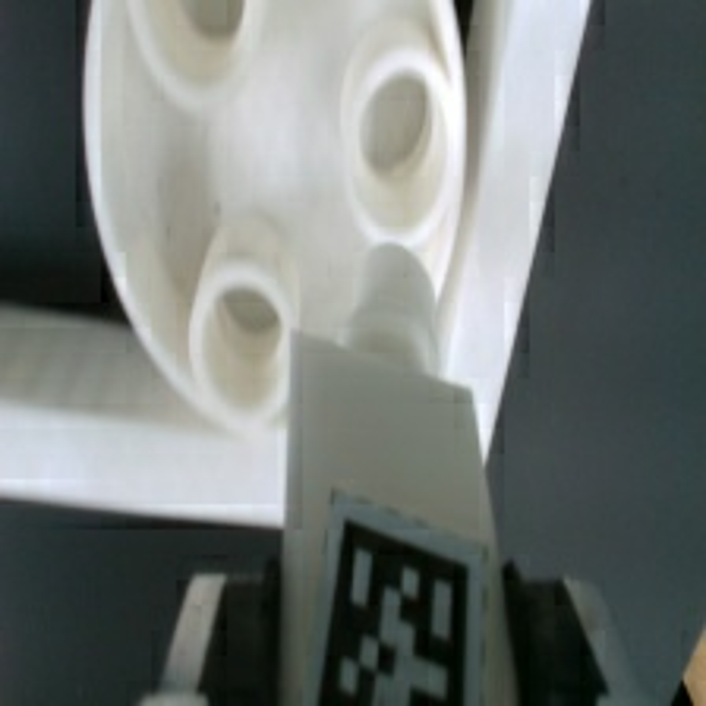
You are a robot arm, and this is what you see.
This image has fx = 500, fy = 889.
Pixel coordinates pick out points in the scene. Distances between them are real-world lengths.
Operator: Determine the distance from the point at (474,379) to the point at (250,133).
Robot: About 0.086 meters apart.
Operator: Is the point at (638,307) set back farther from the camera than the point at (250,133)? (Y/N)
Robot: Y
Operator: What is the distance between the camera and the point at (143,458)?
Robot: Looks like 0.165 meters.
